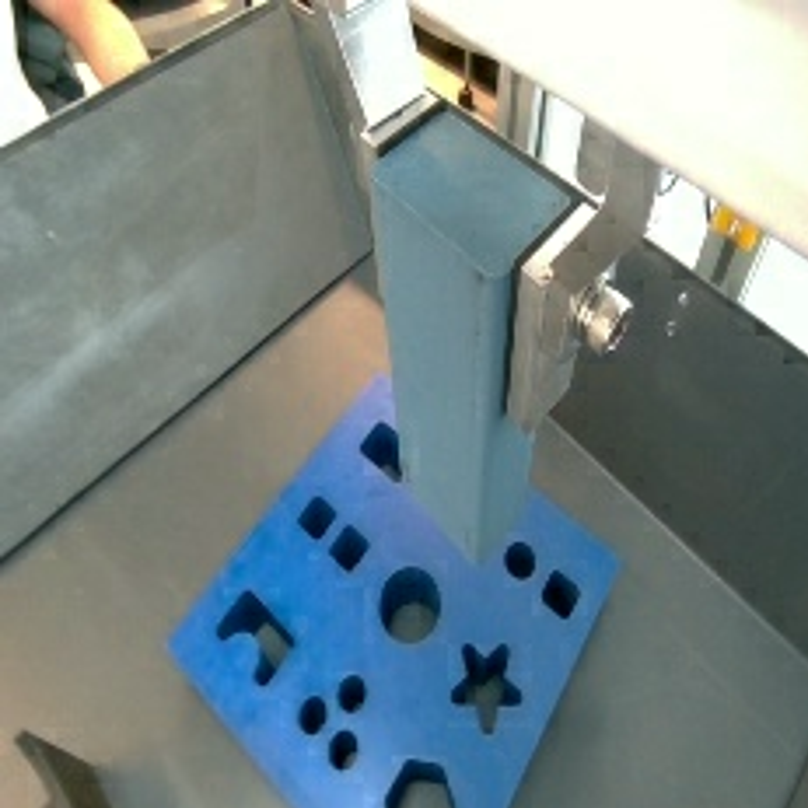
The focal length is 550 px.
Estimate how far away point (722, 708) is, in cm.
38.7
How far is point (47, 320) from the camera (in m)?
0.459
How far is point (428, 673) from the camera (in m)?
0.353
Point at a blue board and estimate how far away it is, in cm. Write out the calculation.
Position in the image: (390, 687)
Edges: (248, 540), (530, 752)
Apparent size = sqrt((530 - 248)^2 + (752 - 540)^2) = 353 px
Physical size ≈ 22.3 cm
Depth = focal length * physical size / apparent size = 550 * 22.3 / 353 = 34.7 cm
